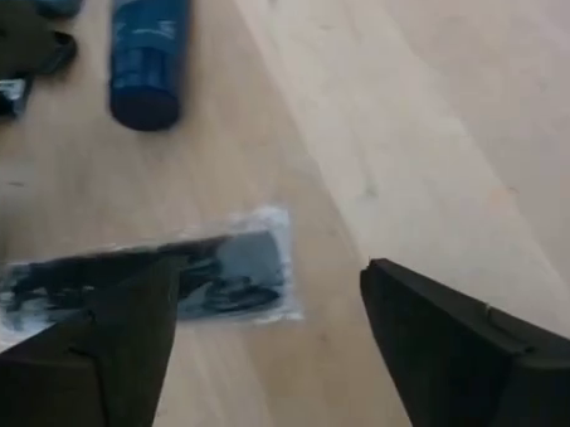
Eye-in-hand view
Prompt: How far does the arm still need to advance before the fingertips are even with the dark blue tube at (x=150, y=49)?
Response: About 2.8 in.

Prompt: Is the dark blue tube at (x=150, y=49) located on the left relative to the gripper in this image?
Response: Yep

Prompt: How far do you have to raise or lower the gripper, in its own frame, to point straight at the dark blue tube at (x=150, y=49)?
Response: Up: 2.2 in.

